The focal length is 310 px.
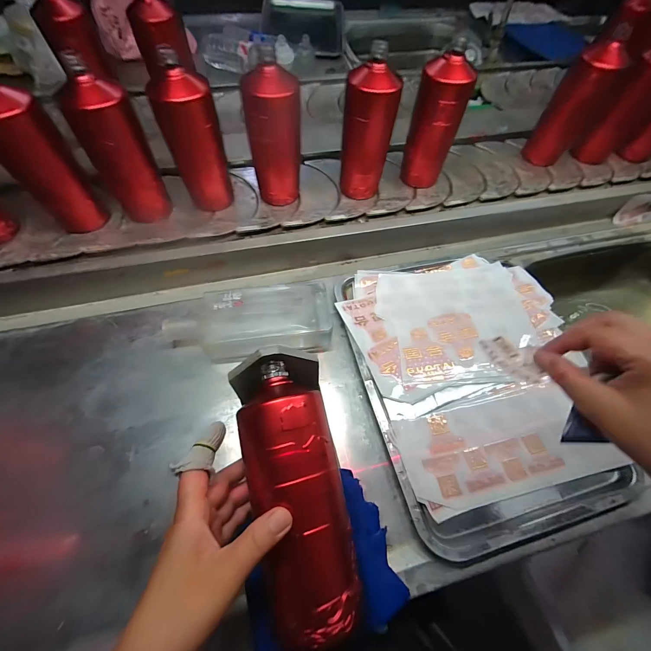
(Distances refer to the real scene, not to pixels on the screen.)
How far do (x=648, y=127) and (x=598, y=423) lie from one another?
0.752m

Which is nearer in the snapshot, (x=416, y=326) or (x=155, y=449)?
(x=155, y=449)

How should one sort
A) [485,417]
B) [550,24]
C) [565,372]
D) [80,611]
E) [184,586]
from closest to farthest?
[184,586], [565,372], [80,611], [485,417], [550,24]

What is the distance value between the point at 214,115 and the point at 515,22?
1.292 meters

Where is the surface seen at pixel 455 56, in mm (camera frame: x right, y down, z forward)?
(190, -392, 454)

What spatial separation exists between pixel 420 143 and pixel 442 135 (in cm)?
3.8

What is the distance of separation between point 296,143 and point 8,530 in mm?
598

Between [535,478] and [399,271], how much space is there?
33.2 cm

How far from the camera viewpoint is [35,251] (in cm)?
48.1

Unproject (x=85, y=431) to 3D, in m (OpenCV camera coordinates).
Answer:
(-0.287, 0.127, 0.371)

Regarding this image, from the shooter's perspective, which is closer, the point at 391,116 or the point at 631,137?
the point at 391,116

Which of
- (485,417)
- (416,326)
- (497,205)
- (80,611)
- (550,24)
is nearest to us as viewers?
(80,611)

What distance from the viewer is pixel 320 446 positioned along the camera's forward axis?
0.264 m

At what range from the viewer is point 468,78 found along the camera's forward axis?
0.460m

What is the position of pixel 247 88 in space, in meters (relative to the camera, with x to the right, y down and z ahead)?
(-0.106, -0.324, 0.424)

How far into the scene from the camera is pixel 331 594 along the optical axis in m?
0.240

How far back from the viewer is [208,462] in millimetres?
265

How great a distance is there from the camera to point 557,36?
1.090m

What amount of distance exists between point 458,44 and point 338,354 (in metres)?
0.481

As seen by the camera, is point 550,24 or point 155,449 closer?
point 155,449

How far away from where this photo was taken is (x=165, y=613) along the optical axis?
0.198 m

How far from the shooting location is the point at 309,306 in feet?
1.411

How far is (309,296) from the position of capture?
0.435m
